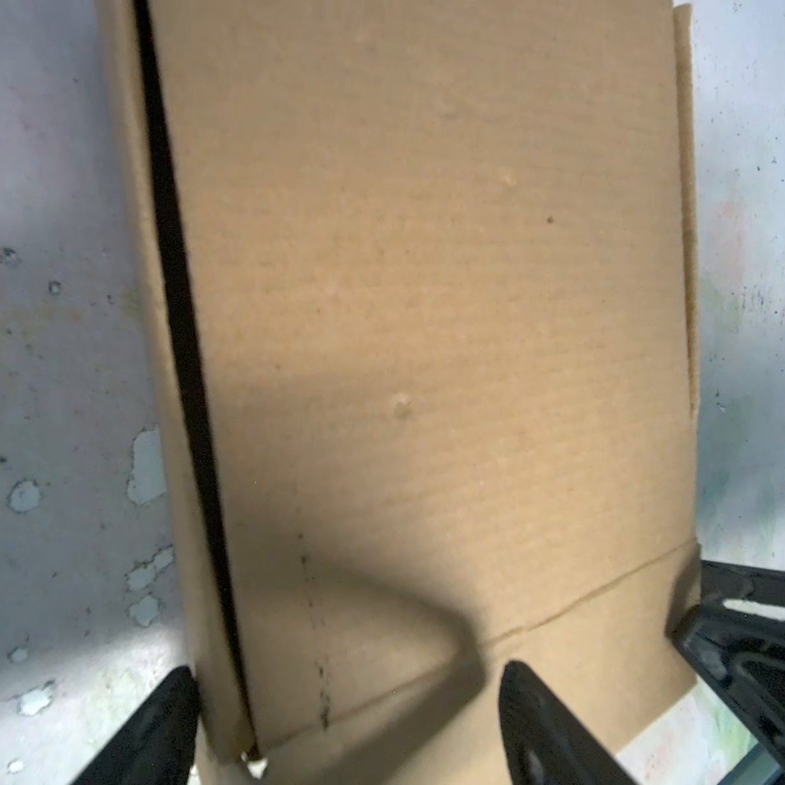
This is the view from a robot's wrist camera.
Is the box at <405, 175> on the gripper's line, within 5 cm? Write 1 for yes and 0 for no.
0
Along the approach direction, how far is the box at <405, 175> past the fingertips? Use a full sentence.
The forward offset of the box at <405, 175> from the gripper's fingertips along the gripper's axis is 3.8 cm.
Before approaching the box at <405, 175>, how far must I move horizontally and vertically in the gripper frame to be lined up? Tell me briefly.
Shift 1.3 cm to the right and 9.0 cm up.
